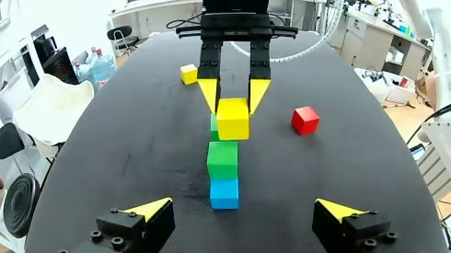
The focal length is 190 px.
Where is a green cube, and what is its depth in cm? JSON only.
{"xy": [222, 155], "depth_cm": 19.9}
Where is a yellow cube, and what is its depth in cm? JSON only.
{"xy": [232, 118], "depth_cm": 19.1}
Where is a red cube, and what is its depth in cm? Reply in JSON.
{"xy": [304, 121], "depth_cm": 28.0}
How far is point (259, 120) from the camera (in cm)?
32.2
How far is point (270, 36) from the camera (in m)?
0.197
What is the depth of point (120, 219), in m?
0.065
